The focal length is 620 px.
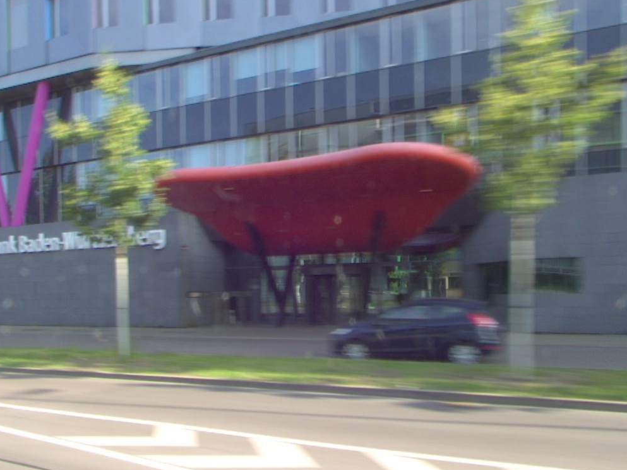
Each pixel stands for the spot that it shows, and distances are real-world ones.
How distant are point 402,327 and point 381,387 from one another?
14.1 feet

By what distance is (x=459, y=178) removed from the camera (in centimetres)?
1875

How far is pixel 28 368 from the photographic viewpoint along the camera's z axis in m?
13.0

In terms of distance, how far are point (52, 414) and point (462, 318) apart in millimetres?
8770

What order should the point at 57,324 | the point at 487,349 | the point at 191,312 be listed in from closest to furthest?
1. the point at 487,349
2. the point at 191,312
3. the point at 57,324

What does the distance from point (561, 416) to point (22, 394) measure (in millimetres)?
7922

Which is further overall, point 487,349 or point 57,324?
point 57,324

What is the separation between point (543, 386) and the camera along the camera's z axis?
9896mm

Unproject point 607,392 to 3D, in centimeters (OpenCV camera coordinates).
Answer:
(447, 231, 944)

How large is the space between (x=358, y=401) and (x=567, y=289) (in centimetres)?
1368

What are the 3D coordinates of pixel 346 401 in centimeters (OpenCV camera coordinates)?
(49, 240, 912)

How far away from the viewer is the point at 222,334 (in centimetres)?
2174

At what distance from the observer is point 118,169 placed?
14581 millimetres

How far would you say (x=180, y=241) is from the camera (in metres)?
26.9

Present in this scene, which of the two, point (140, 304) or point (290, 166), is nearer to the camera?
point (290, 166)

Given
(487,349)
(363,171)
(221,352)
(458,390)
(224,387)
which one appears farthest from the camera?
(363,171)

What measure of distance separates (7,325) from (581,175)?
1014 inches

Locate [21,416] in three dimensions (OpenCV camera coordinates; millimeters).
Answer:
(-3726, 2217, 7570)

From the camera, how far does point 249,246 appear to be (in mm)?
25721

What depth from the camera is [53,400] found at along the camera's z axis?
350 inches

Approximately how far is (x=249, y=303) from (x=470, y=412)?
2449 cm

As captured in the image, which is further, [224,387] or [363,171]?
[363,171]

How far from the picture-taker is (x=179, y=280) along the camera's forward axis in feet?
87.8
